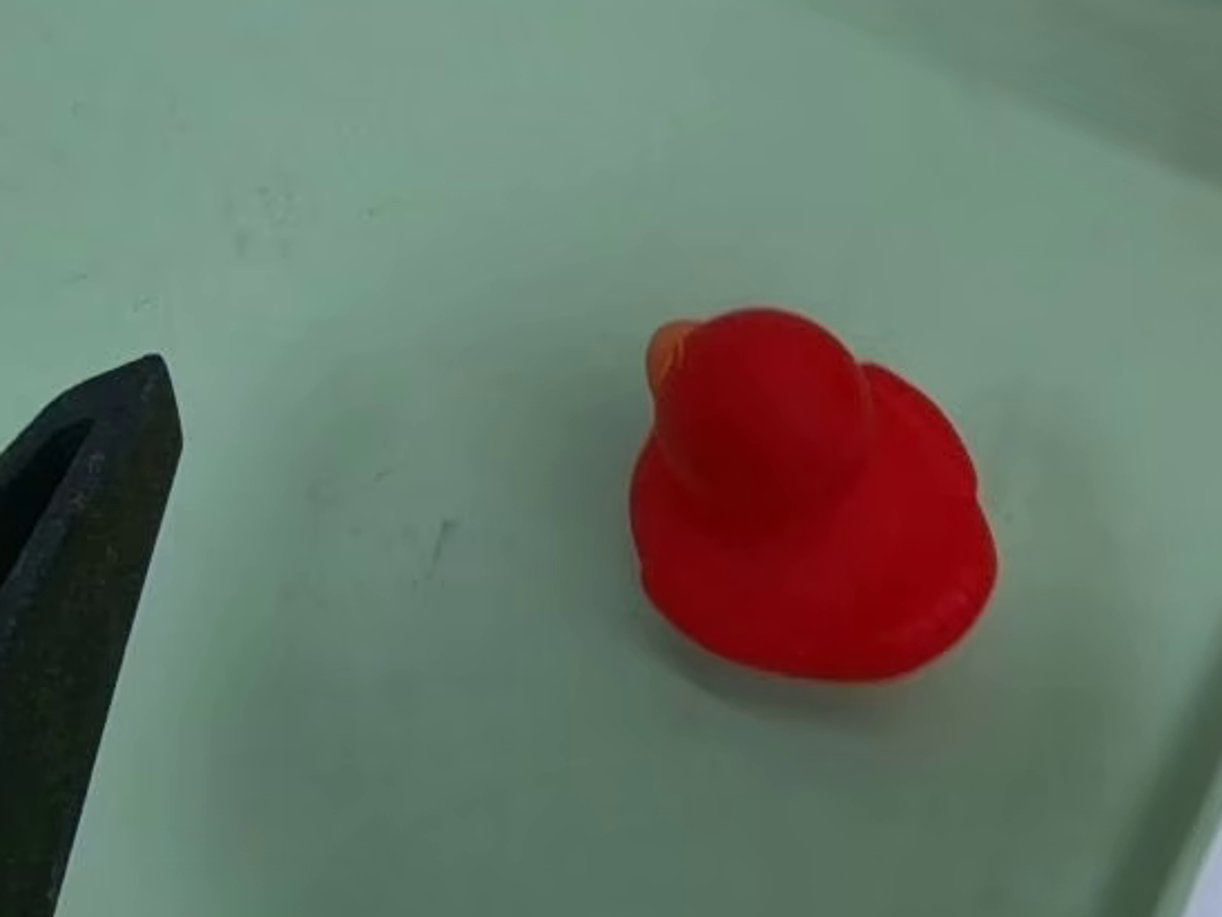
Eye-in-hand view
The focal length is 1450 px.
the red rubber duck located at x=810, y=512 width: 1.8 inches
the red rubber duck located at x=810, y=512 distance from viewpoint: 7.0 inches
